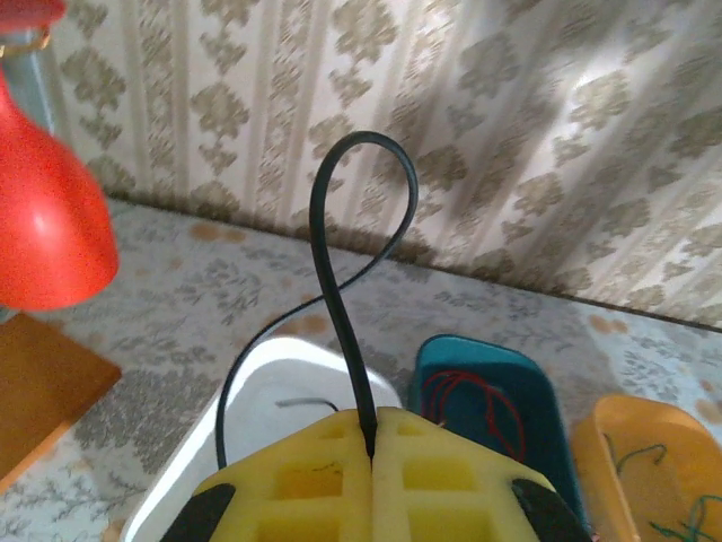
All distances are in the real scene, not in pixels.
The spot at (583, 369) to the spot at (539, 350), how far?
68 mm.
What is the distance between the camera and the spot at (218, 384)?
455 mm.
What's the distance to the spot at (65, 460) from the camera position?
371 mm.
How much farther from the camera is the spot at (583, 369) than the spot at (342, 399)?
158 mm.
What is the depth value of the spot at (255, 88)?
501 mm.
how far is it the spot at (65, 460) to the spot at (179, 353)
133 mm.
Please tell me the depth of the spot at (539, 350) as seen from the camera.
615 mm.
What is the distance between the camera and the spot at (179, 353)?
466 mm.
